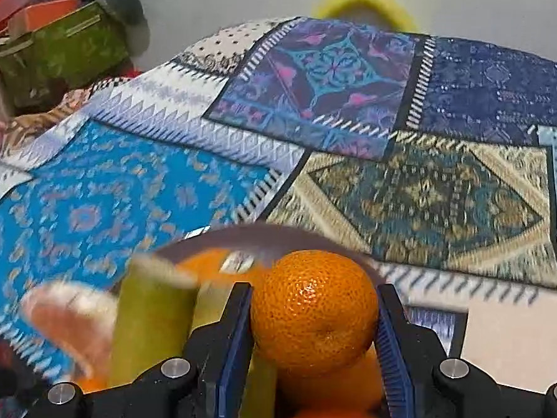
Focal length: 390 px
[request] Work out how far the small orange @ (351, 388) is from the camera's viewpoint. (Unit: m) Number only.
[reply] 0.154
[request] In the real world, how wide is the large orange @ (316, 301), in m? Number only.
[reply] 0.035
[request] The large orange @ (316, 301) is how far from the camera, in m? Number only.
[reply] 0.100
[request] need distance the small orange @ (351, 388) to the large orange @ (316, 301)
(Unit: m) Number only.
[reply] 0.079
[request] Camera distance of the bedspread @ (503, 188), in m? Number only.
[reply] 0.319
